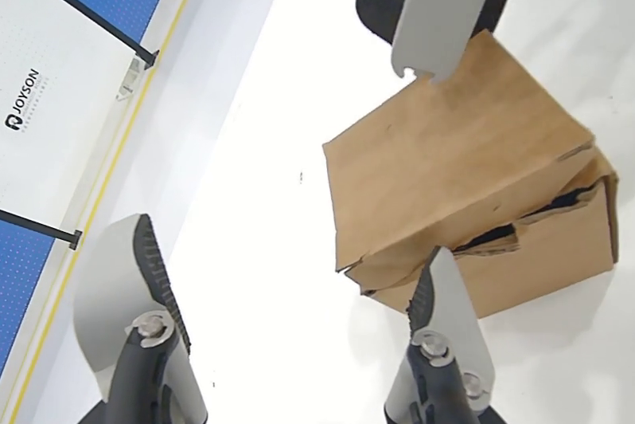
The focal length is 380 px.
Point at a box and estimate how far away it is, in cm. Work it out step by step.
Position in the image: (476, 164)
Edges: (359, 285), (581, 125)
Size in the image = sqrt((581 - 359)**2 + (285 - 125)**2) = 274 px
Physical size ~ 8.1 cm
Distance from the camera = focal length * physical size / size in the image = 380 * 8.1 / 274 = 11.2 cm
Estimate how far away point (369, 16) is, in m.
0.160
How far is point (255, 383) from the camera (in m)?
0.269
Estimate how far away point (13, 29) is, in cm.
222.7
